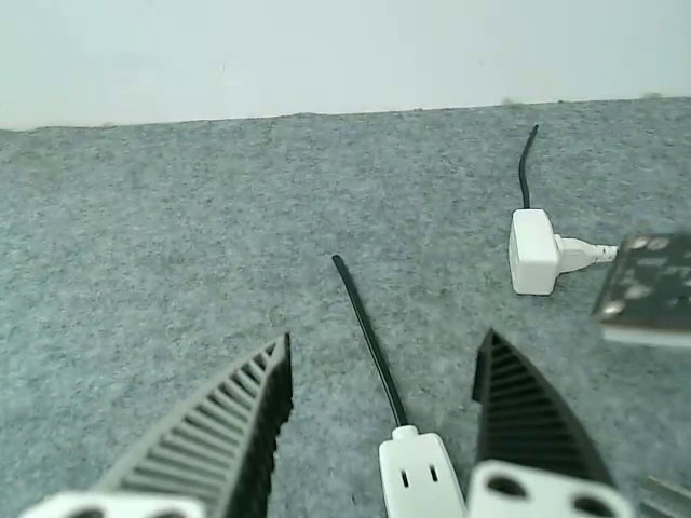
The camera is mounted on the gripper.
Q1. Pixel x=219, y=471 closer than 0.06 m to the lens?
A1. no

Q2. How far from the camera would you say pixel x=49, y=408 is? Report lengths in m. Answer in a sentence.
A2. Looking through the camera, pixel x=49, y=408 is about 0.257 m away.

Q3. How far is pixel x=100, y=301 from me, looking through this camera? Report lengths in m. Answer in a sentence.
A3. The camera is separated from pixel x=100, y=301 by 0.308 m.

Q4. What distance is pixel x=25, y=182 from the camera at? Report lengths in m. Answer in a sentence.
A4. Seen from the camera, pixel x=25, y=182 lies at a depth of 0.411 m.

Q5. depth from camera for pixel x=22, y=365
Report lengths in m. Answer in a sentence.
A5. The camera's distance to pixel x=22, y=365 comes out to 0.278 m.

